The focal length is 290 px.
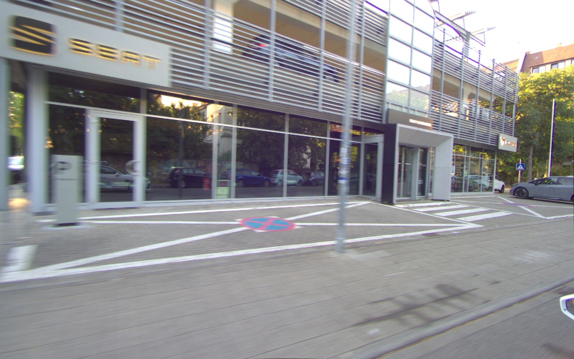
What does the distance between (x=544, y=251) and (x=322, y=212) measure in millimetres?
5179

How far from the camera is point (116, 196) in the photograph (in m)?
7.83

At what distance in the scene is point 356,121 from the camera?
42.9 ft

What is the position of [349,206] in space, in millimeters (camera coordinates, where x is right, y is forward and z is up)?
(2134, 10392, -835)

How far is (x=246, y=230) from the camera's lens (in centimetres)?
639

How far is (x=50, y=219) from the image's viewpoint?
611 centimetres

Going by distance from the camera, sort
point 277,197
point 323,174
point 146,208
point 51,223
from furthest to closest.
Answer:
point 323,174 → point 277,197 → point 146,208 → point 51,223

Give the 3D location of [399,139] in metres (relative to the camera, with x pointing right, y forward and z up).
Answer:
(4.69, 12.46, 1.72)

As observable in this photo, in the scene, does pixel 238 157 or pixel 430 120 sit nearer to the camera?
pixel 430 120

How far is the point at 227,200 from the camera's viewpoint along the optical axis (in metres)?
9.68

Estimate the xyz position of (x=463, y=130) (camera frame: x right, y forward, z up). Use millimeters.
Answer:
(10184, 17165, 2878)

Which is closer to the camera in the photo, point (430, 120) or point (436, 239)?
point (436, 239)

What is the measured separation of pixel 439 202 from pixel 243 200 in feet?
28.5

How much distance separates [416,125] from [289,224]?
805 cm

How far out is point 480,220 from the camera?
9.34 m

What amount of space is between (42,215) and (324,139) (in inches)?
361

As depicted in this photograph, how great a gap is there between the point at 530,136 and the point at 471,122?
10500 millimetres

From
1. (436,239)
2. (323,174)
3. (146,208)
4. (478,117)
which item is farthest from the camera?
(478,117)

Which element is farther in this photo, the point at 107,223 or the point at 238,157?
the point at 238,157

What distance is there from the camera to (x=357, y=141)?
13.4 meters

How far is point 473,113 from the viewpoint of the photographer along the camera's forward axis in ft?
59.2

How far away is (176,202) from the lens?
8711 mm

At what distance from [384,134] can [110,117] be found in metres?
9.39
